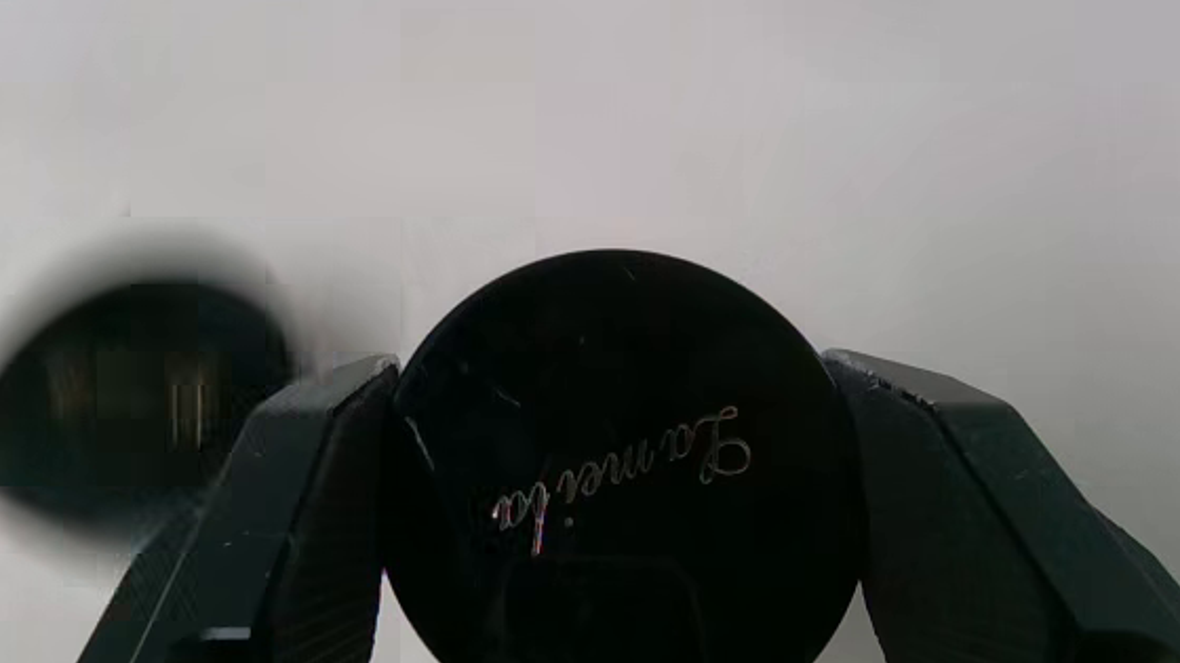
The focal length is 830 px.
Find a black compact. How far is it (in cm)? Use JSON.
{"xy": [626, 527], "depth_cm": 8.0}
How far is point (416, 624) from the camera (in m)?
0.080
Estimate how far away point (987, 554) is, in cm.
6.0
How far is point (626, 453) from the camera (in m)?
0.081
